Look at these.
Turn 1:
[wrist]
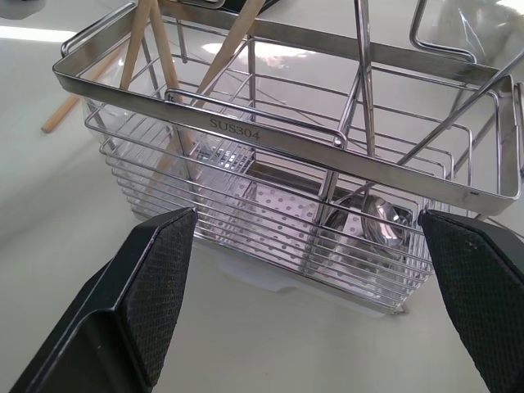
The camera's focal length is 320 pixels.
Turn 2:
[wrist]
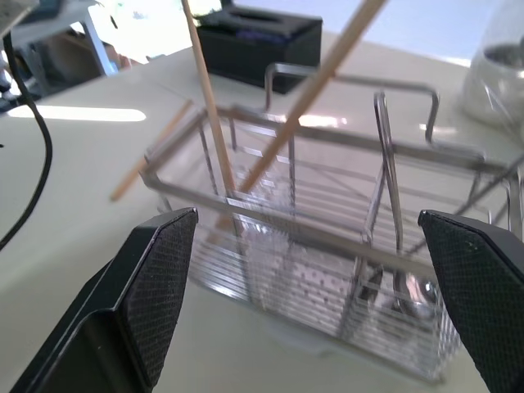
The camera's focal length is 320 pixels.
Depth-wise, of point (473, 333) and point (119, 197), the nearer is point (473, 333).
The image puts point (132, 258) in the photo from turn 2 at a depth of 67 millimetres.
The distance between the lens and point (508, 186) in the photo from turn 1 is 124 millimetres.
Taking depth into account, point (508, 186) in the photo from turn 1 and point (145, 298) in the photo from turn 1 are 135 millimetres apart.
